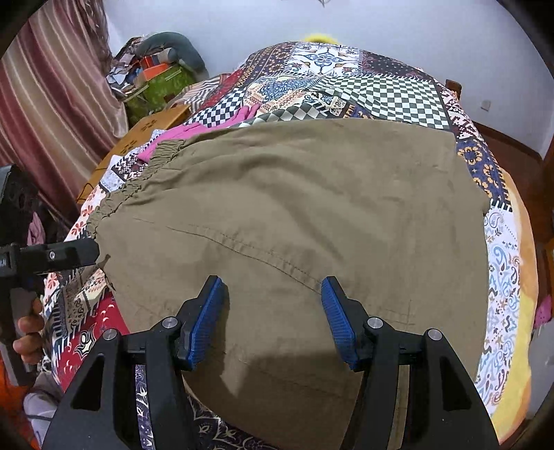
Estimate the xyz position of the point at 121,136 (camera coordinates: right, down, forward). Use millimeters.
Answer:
(-1169, -724, 1250)

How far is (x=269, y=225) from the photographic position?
0.480 feet

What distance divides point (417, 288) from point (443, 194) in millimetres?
105

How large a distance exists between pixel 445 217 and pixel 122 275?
0.265m

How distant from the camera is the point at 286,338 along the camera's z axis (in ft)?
0.341

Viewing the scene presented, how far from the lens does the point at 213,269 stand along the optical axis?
0.128 m

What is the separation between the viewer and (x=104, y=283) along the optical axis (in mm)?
146

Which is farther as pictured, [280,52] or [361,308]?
[280,52]

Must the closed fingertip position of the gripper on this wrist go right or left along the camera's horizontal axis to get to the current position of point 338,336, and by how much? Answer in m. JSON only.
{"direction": "right", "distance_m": 0.028}

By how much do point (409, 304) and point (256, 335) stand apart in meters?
0.098

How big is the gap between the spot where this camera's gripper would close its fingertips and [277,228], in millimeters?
40

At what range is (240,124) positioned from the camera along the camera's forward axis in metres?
0.270

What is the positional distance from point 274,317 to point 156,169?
0.663 feet

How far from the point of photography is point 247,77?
464mm

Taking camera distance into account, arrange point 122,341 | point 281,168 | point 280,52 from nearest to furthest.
point 122,341 < point 281,168 < point 280,52

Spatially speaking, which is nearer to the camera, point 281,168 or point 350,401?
point 350,401

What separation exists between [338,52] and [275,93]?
0.332 m

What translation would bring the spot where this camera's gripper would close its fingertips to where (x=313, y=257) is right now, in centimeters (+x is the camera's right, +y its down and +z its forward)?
(2.5, -1.9, 0.1)

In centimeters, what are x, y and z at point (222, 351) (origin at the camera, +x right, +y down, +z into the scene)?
(-2.6, 6.5, 9.9)

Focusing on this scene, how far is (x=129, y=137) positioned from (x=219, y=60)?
1.039 metres

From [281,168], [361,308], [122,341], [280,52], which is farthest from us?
[280,52]

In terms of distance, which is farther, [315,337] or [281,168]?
[281,168]

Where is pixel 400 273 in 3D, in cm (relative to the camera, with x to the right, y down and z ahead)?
(8.9, 3.0, 12.5)

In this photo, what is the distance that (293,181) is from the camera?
0.176 metres

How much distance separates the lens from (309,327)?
108 mm

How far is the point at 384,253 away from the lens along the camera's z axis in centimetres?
13.4

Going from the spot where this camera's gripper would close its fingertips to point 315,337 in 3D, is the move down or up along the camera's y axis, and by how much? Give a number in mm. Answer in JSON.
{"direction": "down", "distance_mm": 22}
